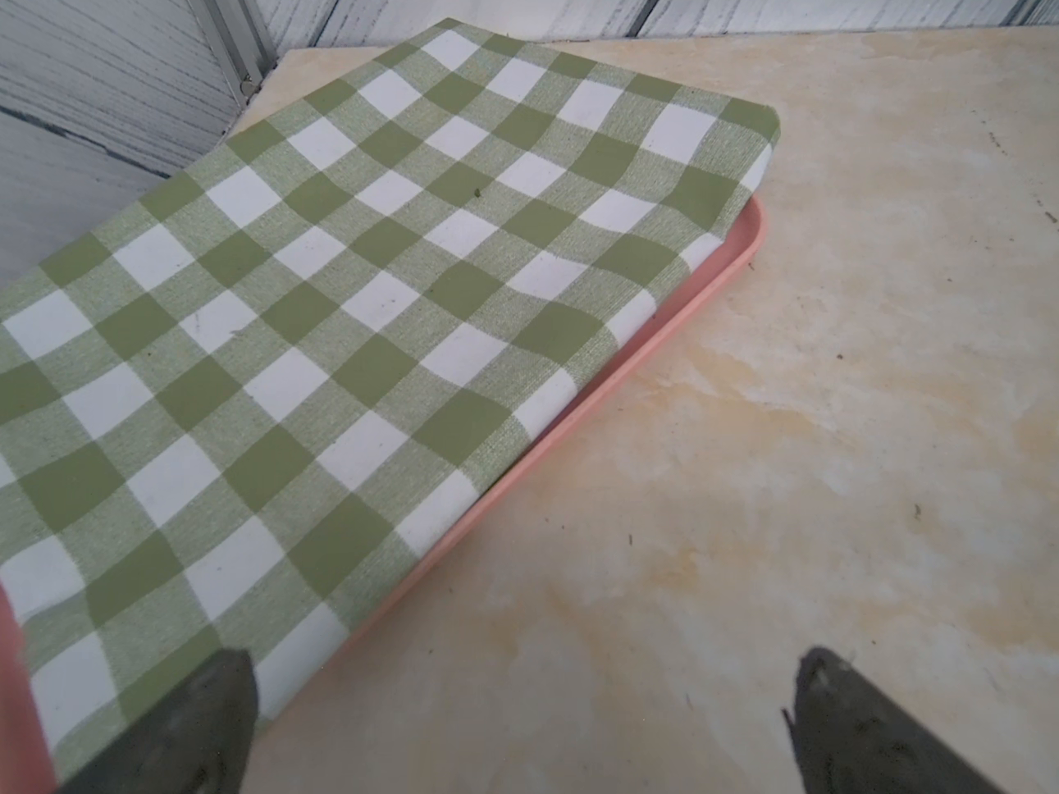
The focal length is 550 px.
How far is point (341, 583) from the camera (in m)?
0.149
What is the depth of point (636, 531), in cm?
16.5
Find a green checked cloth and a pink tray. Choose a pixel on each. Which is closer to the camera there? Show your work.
Green checked cloth: at (225, 411), depth ≈ 18.8 cm
Pink tray: at (12, 742), depth ≈ 13.7 cm
Depths: 13.7 < 18.8
Closer to the camera: pink tray
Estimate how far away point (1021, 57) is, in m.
0.294
